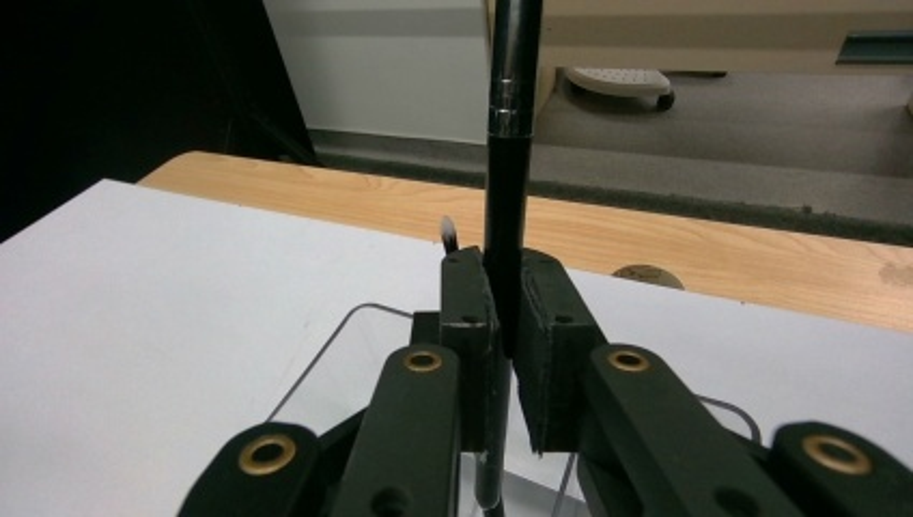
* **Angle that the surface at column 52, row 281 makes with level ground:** 4 deg
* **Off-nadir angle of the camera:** 51 deg
